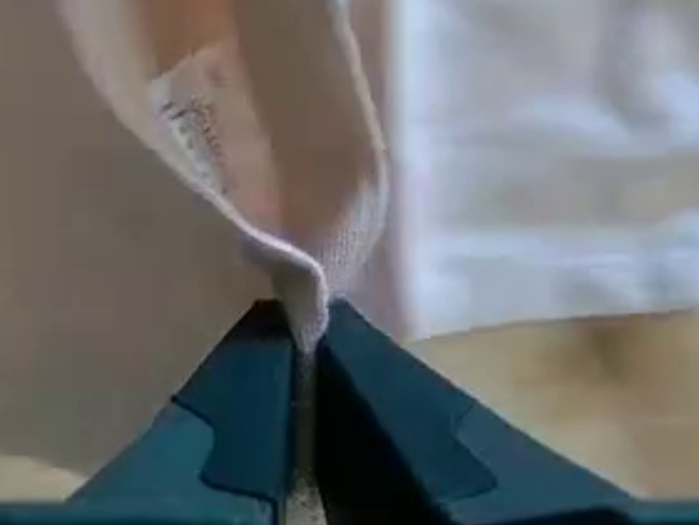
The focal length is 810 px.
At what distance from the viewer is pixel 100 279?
0.214 meters

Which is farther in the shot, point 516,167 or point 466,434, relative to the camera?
point 516,167

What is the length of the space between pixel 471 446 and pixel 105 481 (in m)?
0.030

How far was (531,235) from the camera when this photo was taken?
229 millimetres

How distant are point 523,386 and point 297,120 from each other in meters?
0.122

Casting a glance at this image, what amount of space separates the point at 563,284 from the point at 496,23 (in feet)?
0.239

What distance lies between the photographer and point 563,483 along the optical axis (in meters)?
0.066

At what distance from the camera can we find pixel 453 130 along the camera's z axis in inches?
8.69

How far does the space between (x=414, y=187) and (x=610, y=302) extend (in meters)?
0.063

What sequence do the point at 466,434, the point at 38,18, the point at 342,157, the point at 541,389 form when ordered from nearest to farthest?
the point at 466,434 → the point at 342,157 → the point at 38,18 → the point at 541,389

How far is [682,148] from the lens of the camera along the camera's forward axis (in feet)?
0.761

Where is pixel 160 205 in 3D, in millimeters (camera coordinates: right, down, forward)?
(-51, -15, 213)

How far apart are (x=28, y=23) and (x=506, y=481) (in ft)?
0.610

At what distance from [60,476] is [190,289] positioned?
0.207ft

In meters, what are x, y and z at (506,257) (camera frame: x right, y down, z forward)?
(0.041, -0.002, 0.228)

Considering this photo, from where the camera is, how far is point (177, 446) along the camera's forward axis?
66 millimetres

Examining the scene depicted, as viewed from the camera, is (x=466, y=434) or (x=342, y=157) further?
(x=342, y=157)

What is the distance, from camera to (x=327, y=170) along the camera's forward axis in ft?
0.452

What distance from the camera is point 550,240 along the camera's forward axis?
0.230 m

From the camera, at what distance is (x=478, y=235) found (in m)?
0.226

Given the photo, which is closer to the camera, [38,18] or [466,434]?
[466,434]

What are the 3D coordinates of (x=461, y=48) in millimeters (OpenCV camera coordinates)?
(29, -57, 219)

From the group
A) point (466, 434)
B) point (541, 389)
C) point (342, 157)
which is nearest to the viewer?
point (466, 434)
